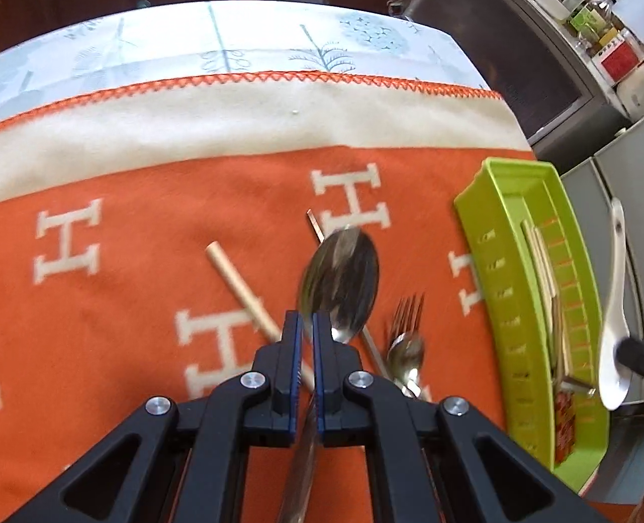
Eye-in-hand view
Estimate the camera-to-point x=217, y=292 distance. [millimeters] approximately 151 millimetres
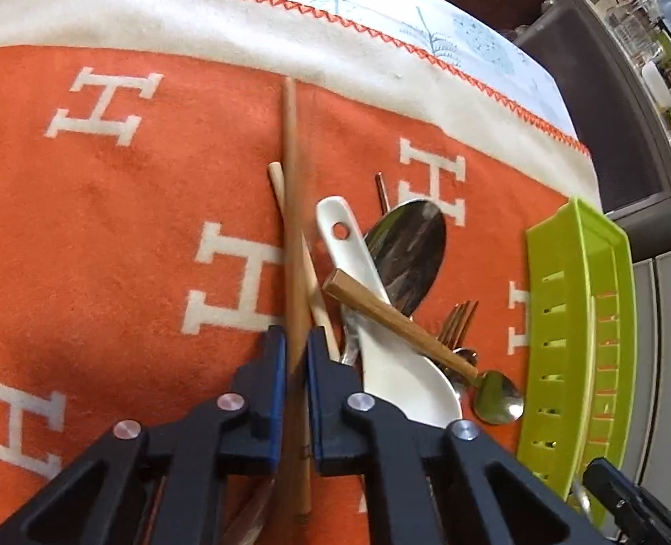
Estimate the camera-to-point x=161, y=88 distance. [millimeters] approximately 125 millimetres
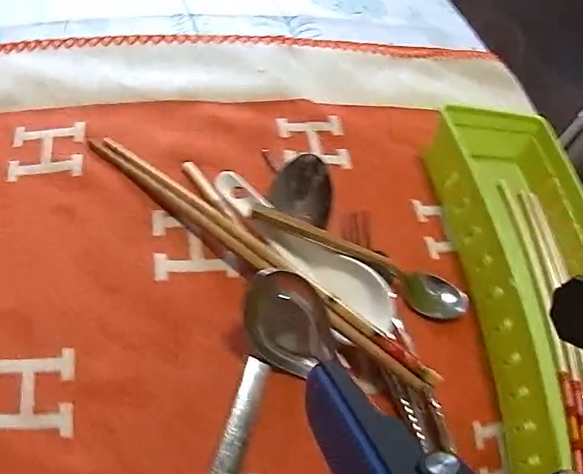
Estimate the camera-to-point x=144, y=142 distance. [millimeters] approximately 292 millimetres
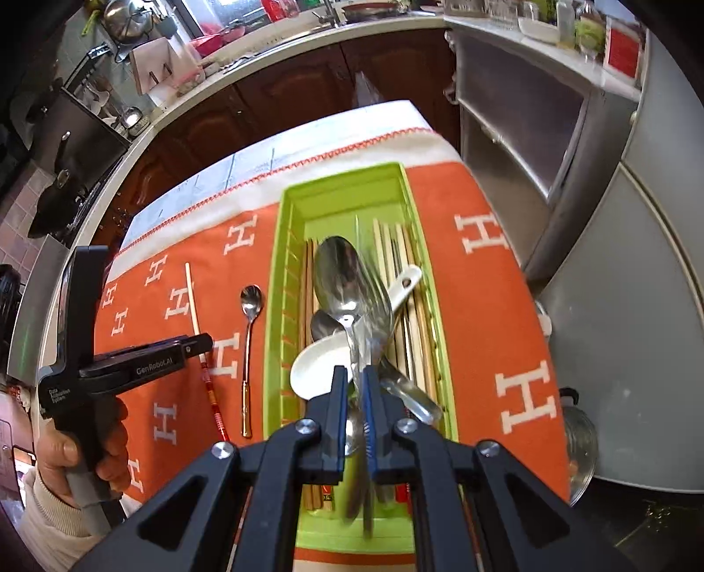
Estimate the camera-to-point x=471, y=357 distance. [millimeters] approximately 183 millimetres
